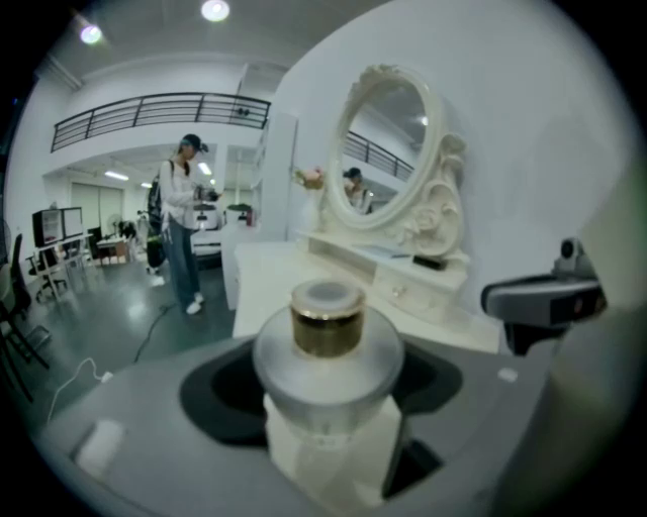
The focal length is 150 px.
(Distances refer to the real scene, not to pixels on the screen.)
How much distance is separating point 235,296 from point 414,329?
4.936 ft

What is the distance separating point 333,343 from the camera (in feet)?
0.211

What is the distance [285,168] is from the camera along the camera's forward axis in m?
1.231

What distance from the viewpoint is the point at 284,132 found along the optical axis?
1126 millimetres

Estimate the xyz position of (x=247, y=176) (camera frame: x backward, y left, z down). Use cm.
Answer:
(-308.1, 180.6, -192.5)

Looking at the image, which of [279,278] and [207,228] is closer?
[279,278]

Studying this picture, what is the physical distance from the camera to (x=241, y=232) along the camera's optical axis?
4.131 ft

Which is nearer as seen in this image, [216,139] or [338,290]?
[338,290]

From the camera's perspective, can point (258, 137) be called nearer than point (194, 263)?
No

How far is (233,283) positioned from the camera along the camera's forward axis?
4.204 feet

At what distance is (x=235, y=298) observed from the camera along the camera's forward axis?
131.8cm

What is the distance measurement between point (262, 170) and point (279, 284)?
1294 mm

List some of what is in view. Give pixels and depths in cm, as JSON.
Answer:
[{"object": "small bottle", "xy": [326, 343], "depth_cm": 6.4}]

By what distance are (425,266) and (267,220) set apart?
50.16 inches

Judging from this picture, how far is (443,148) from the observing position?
262 millimetres

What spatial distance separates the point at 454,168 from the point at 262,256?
662 mm

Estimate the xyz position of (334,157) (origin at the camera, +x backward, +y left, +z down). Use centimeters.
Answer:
(-64.6, -4.5, -48.4)

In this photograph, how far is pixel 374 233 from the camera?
1.604ft
